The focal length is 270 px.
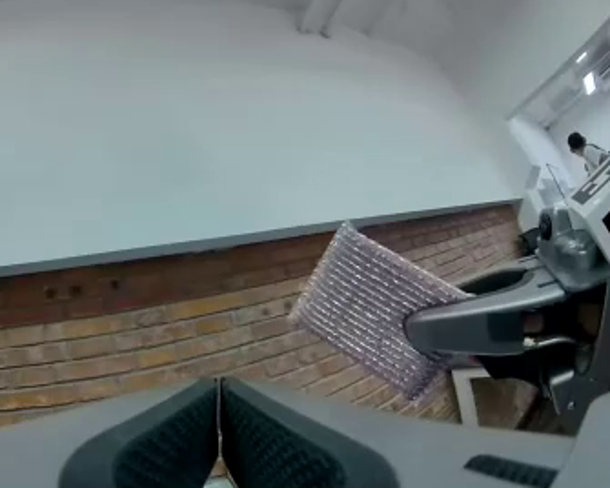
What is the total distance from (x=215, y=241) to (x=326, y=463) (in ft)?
2.476

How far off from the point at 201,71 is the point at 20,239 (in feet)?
3.238

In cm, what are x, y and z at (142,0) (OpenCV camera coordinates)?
(-84.5, -149.8, 111.1)

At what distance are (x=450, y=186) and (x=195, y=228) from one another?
1478 mm

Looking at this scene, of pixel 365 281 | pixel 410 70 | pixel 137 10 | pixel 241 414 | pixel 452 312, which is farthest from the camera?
pixel 410 70

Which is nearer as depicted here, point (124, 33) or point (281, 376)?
point (281, 376)

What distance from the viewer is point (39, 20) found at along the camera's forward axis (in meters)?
0.719

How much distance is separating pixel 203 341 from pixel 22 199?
26.92 inches

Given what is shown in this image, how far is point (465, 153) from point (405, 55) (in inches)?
42.18

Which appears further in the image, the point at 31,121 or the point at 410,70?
the point at 410,70

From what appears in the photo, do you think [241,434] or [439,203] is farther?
[439,203]

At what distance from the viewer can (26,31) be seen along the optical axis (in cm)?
66.1

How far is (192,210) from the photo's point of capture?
0.750 m

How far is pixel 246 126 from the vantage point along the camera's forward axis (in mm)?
992

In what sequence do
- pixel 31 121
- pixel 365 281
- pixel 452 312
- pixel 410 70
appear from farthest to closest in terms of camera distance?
pixel 410 70 → pixel 31 121 → pixel 365 281 → pixel 452 312

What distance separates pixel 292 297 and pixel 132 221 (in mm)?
594

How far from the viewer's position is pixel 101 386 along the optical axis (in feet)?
1.788

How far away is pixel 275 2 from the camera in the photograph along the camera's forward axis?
153.2 cm

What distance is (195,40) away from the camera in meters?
1.105

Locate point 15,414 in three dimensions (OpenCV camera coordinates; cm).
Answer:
(-70.8, 47.4, 38.0)

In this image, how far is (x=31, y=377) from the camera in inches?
17.50

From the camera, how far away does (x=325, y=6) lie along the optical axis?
1.491 meters

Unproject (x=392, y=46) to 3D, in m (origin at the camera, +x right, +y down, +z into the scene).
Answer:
(0.856, -1.675, 2.159)
